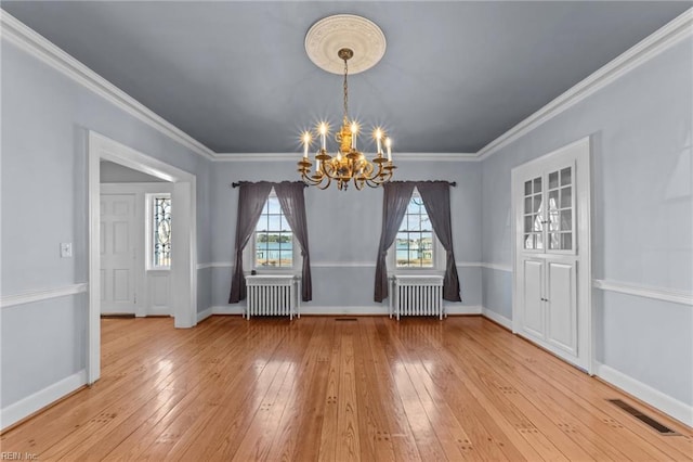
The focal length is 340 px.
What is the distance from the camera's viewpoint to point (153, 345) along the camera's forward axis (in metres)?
4.33

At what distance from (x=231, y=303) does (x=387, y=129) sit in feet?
12.5

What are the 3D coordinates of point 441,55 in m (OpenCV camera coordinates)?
(0.77, -1.43, 2.79)

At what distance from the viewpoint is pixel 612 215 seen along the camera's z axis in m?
3.12

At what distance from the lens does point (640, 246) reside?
282cm

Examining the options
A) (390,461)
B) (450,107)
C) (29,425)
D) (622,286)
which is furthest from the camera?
(450,107)

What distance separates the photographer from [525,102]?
377cm

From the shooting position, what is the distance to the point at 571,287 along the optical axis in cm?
361

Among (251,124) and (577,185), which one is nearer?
(577,185)

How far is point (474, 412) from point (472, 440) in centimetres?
39

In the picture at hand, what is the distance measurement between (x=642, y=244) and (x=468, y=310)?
3.44 metres

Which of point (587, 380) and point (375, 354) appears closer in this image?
point (587, 380)

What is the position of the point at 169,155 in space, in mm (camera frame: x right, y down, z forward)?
(-2392, -1017, 4629)

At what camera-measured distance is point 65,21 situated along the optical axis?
2.37 meters

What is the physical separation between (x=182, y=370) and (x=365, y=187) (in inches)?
152

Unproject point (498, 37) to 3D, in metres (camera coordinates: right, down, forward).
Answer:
(1.13, -1.44, 2.55)

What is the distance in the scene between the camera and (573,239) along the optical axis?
11.7 feet

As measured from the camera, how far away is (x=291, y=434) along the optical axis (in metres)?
2.32

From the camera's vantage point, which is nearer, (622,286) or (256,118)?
(622,286)

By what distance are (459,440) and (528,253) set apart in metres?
2.93

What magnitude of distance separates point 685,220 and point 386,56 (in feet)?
8.27

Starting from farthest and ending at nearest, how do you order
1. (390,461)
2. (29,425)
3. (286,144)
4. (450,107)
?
1. (286,144)
2. (450,107)
3. (29,425)
4. (390,461)

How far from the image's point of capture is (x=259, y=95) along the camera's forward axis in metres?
3.56
